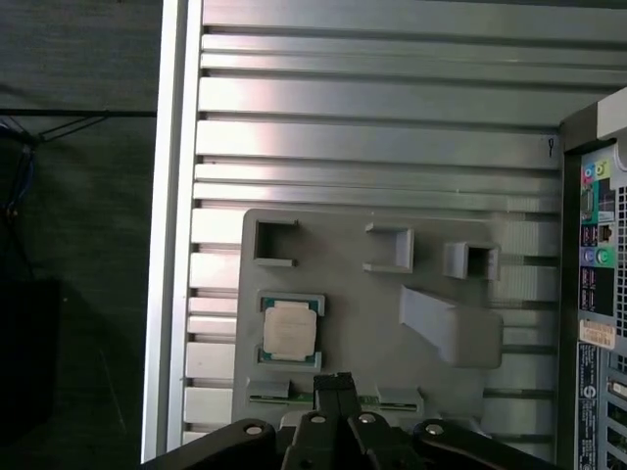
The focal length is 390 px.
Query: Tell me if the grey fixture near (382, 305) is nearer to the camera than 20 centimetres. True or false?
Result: false
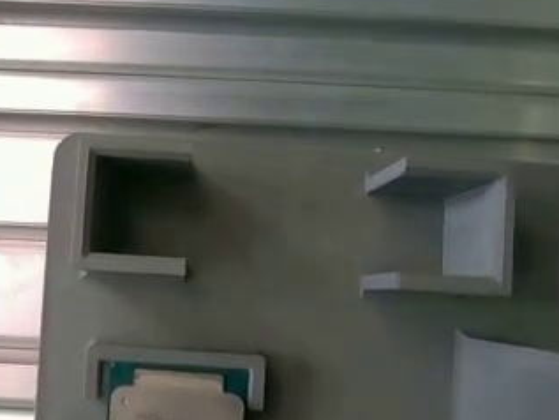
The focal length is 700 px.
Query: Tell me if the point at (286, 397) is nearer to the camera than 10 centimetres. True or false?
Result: false
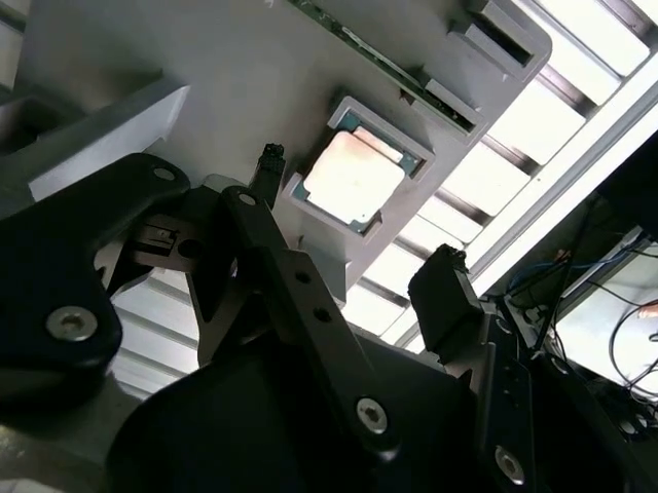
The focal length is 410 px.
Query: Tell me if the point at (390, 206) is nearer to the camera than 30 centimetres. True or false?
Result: true
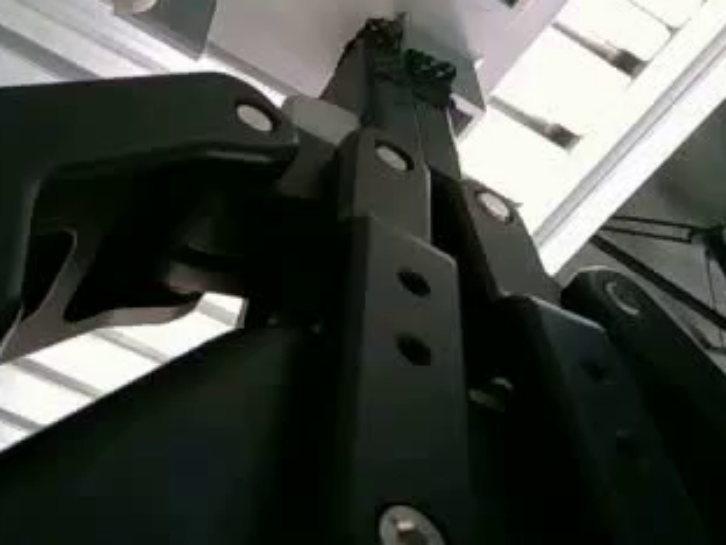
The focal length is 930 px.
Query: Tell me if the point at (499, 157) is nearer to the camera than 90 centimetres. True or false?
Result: true
